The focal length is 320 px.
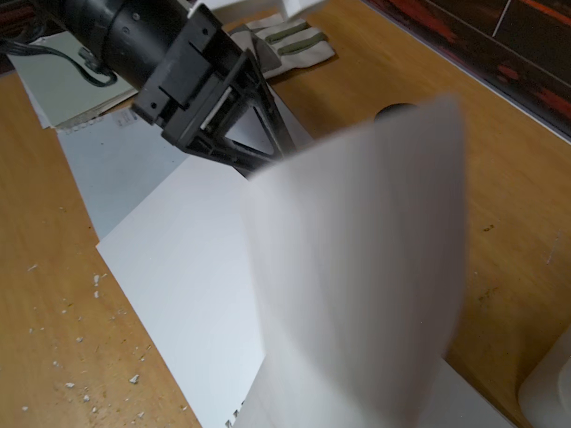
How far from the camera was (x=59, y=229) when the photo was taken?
1.168 feet

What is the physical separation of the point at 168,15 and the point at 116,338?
251 mm

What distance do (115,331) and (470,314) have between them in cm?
33.4

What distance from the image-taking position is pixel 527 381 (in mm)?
243

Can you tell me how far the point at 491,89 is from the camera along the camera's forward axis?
1.497 ft

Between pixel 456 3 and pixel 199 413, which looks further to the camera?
pixel 456 3

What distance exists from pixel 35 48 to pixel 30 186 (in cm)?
24.6

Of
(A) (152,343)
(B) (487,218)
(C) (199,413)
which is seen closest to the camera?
(C) (199,413)

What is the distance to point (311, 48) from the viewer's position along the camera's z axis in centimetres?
49.5

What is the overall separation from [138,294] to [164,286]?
27 mm

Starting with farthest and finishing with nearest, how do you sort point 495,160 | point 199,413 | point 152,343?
point 495,160
point 152,343
point 199,413

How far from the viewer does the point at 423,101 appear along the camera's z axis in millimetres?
442

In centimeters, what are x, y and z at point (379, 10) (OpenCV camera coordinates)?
(16.5, -32.9, 56.8)

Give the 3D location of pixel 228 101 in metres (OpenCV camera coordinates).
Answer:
(-0.032, -0.060, 0.191)

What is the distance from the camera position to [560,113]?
0.405m

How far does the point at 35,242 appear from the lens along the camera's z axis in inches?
13.80

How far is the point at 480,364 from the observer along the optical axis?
263 mm

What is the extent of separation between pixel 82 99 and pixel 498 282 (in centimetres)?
54.9

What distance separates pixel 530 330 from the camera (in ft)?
0.906

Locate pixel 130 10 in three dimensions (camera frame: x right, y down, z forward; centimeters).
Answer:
(-8.4, -10.3, 18.7)

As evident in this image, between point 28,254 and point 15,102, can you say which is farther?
point 15,102

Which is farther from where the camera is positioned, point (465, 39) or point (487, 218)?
point (465, 39)

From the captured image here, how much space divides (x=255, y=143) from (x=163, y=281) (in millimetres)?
173
